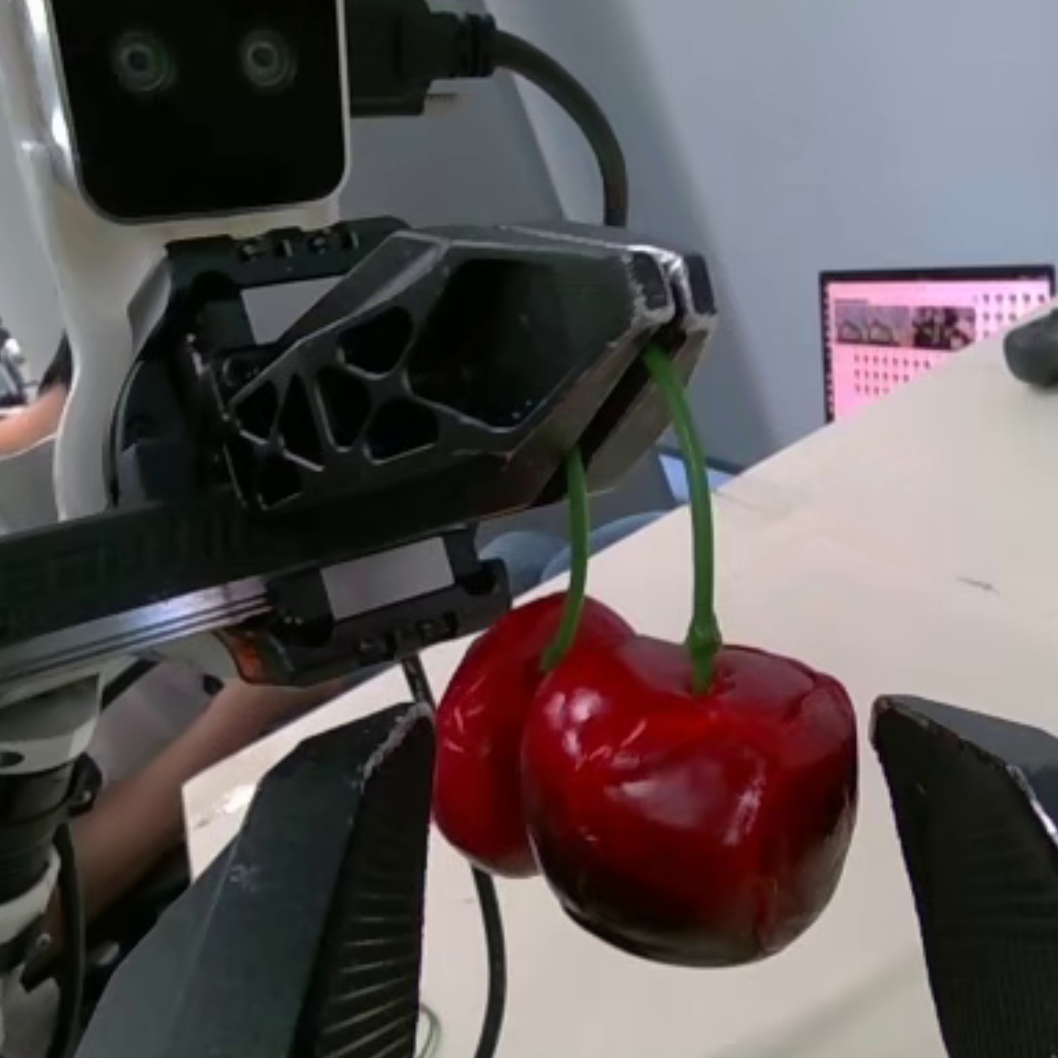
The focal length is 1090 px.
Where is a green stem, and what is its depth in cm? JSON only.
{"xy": [703, 640], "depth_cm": 9.3}
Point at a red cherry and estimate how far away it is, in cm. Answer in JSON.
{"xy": [690, 814], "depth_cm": 8.4}
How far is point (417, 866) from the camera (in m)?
0.089
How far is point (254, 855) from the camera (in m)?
0.068
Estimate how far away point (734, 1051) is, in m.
0.322
